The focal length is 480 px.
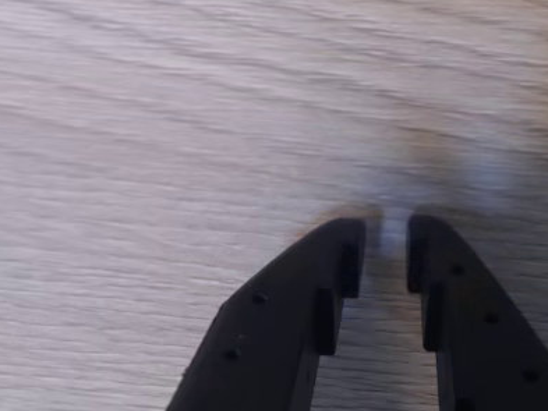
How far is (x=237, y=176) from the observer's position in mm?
112

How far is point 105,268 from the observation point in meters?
0.119

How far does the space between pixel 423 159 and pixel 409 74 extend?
20 mm

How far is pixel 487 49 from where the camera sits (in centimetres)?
10.4

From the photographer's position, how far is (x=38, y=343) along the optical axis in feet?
0.408

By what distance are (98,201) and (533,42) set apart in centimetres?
10.5

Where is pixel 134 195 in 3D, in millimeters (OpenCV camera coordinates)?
(-31, -2, 115)

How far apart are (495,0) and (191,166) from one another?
7.8 cm

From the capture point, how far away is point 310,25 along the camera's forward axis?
10.7 centimetres

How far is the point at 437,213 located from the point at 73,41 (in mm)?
91

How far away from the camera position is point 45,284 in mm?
122

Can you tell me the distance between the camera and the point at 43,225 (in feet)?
0.389

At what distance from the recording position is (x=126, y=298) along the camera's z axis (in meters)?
0.120

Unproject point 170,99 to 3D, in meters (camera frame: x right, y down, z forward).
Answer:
(-0.023, -0.024, 0.112)

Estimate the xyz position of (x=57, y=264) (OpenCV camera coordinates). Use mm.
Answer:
(-49, 13, 121)

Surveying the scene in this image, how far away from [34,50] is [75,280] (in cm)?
5.3

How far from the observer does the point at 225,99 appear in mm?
111

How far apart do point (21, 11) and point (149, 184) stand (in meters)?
0.047
